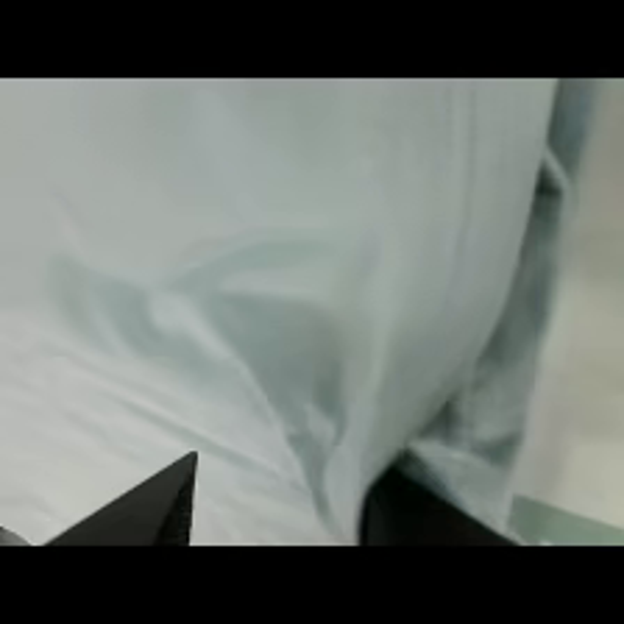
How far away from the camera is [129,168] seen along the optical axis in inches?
8.49

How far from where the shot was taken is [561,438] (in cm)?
17.2

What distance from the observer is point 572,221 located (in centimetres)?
14.1

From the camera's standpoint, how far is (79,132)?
220 mm

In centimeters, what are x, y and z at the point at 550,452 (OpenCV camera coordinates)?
(7.7, 2.9, 17.6)

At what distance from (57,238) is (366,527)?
17.0 cm

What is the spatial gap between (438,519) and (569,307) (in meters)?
0.059

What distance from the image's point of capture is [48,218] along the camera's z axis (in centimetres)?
25.8

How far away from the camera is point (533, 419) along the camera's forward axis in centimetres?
17.4

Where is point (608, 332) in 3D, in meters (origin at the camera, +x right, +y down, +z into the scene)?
(0.079, -0.003, 0.150)

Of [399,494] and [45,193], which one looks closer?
[399,494]

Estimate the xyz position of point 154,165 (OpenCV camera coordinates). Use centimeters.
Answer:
(-3.8, -5.9, 20.8)

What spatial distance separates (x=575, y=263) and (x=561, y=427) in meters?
0.048

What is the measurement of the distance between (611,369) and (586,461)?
0.029m

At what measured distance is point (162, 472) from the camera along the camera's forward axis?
0.176 m

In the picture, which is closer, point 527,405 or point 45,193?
point 527,405

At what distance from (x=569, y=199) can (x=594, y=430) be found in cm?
6.2

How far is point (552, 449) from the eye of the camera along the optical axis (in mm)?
175

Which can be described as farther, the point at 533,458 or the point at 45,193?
the point at 45,193

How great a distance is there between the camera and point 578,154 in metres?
0.133

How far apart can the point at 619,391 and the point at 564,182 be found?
0.181 ft
